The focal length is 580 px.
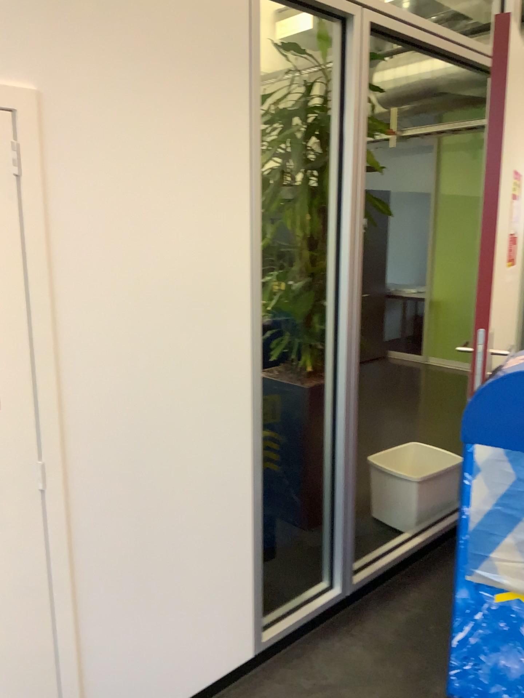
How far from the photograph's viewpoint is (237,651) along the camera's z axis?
1864mm

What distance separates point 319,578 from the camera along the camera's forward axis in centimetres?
241

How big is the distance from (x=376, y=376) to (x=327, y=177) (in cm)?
104

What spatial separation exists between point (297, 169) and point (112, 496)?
1.68 meters

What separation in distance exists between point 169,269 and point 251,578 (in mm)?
1024

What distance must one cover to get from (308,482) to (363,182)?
54.2 inches

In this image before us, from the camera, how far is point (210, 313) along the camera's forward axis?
1596 millimetres

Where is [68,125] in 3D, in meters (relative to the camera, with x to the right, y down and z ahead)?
(-0.42, -0.47, 1.26)

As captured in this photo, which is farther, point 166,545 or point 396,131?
point 396,131

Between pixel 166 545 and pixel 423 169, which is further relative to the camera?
pixel 423 169

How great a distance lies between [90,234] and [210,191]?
1.19 ft

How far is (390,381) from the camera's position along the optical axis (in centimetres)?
272

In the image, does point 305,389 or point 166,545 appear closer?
point 166,545

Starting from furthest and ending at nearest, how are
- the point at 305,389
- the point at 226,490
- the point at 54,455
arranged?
the point at 305,389 > the point at 226,490 > the point at 54,455

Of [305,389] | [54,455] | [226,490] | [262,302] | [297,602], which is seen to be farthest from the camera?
[305,389]

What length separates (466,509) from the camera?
170 cm

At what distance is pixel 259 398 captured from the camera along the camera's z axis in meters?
2.11

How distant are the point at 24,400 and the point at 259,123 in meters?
1.10

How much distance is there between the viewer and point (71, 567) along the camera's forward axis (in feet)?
4.60

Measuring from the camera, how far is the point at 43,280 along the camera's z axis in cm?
126

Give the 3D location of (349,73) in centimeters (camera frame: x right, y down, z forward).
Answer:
(29, -86, 188)

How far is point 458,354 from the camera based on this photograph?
286cm

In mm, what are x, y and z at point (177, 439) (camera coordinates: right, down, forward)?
(-226, 265, 1582)
